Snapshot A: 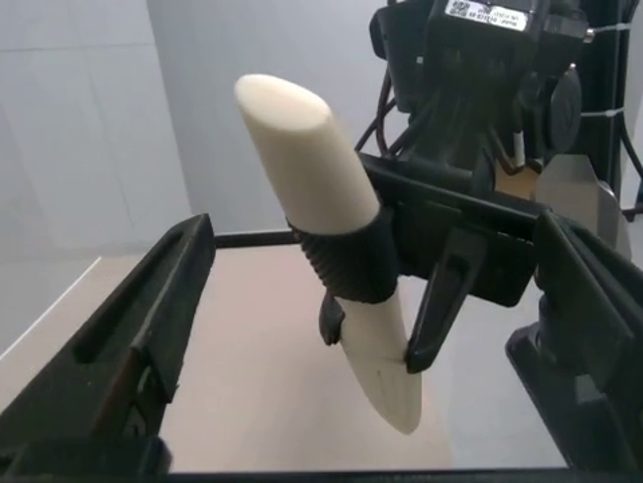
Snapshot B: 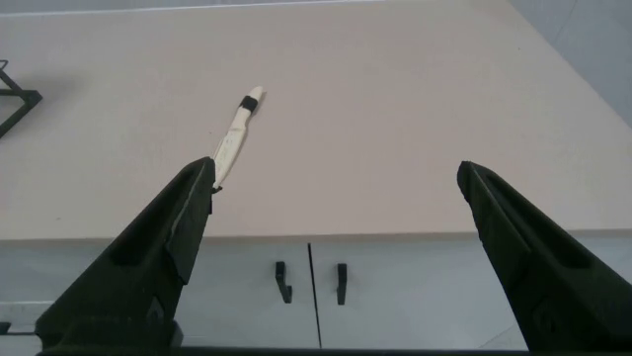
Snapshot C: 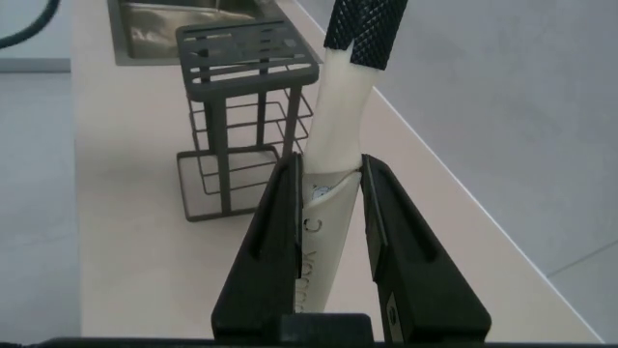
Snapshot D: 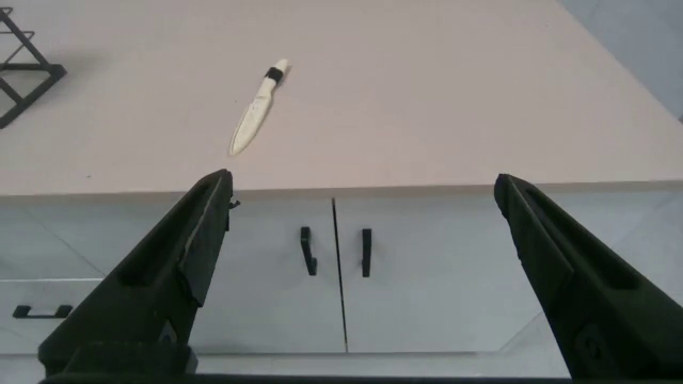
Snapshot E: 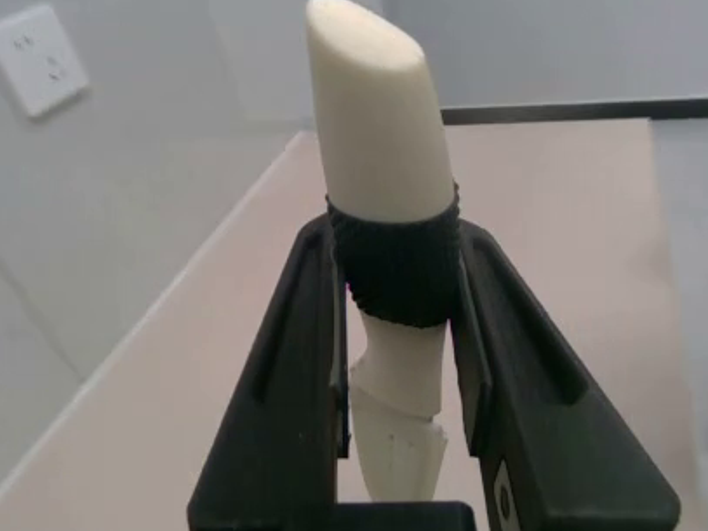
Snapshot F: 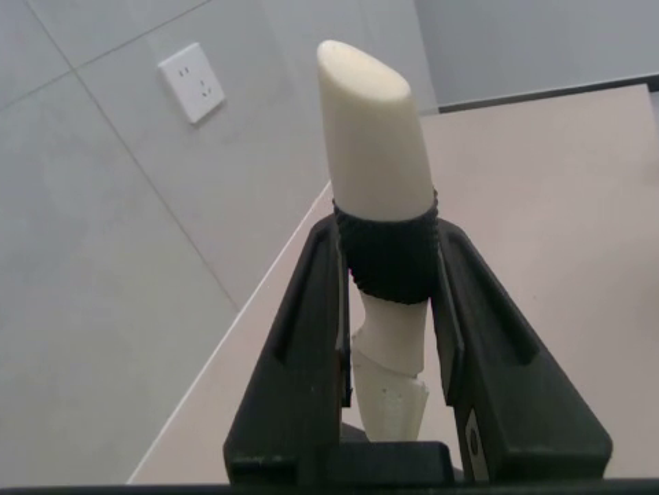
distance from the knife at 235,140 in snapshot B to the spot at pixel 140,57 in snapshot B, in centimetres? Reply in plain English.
32.7cm

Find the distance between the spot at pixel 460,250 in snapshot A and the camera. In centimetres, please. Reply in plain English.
Depth: 19.7cm.

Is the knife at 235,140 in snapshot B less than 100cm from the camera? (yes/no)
yes

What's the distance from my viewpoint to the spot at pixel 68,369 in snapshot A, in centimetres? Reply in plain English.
It's roughly 7.7cm from the lens.

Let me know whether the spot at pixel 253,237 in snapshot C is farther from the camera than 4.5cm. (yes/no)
yes

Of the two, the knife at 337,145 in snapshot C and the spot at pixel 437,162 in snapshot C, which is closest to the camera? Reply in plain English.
The knife at 337,145 in snapshot C is in front.

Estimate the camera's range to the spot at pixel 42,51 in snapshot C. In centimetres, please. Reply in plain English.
About 165.3cm.

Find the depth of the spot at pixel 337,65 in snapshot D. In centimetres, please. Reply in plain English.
It's 55.8cm away.

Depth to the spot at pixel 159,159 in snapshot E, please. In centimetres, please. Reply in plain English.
Somewhere near 70.7cm.

